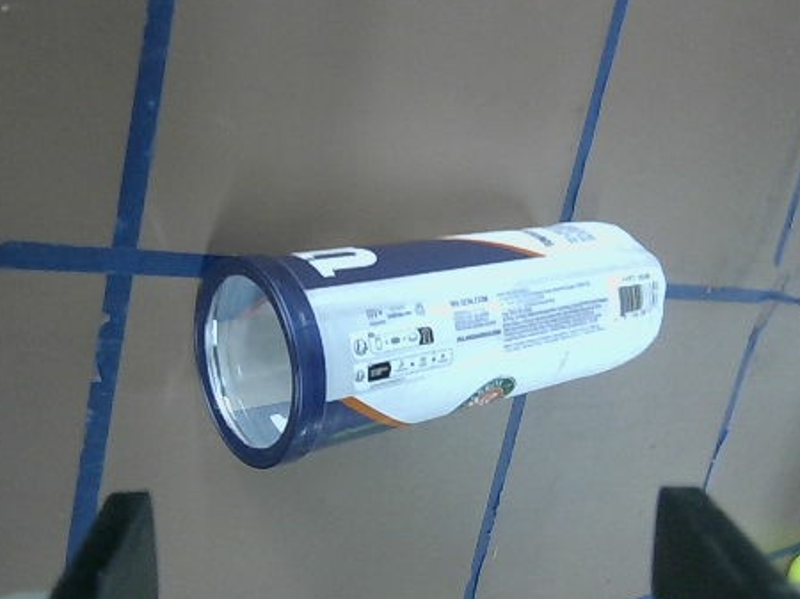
> Estimate the sideways and vertical offset of the tennis ball bucket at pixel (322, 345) from the gripper's line of sight. Reply in plain English.
The horizontal and vertical correction to target the tennis ball bucket is 2.1 cm to the left and 0.0 cm up.
> How far must the end effector move forward until its tips are level with the tennis ball bucket? Reply in plain English.
The fingertips would draw even with the tennis ball bucket after a forward move of 11.7 cm.
